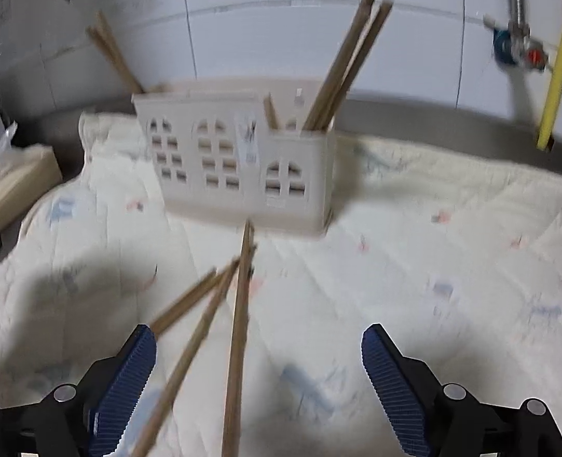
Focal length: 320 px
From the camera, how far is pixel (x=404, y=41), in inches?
It's roughly 11.5 in from the lens.
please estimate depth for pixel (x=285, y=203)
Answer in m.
Approximately 0.298 m.
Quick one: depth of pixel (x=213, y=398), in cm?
I'd say 18.7 cm.
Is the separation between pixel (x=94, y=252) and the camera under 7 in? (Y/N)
N
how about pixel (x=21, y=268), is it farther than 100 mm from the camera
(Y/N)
Y
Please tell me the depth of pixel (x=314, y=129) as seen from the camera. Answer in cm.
The camera is 24.7 cm from pixel (x=314, y=129).
